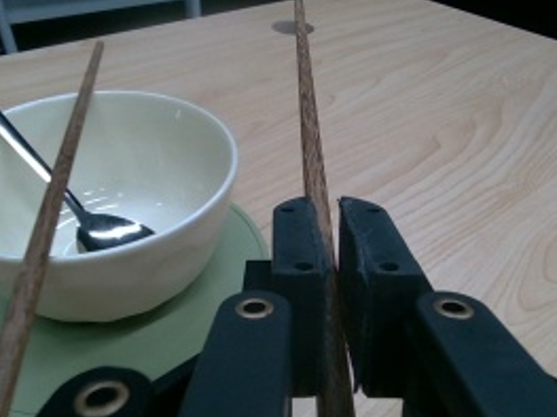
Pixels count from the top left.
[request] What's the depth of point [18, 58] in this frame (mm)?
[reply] 420 millimetres
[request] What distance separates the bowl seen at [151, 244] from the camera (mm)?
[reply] 152 millimetres
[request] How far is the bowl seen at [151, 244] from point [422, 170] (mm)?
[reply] 224 millimetres
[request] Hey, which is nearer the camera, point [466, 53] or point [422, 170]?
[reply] Point [422, 170]
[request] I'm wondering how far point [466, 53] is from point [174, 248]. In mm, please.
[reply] 458 millimetres
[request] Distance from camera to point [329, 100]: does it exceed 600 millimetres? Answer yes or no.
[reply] No
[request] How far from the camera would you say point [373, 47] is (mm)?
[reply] 500 millimetres
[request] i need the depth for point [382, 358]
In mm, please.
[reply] 79 millimetres
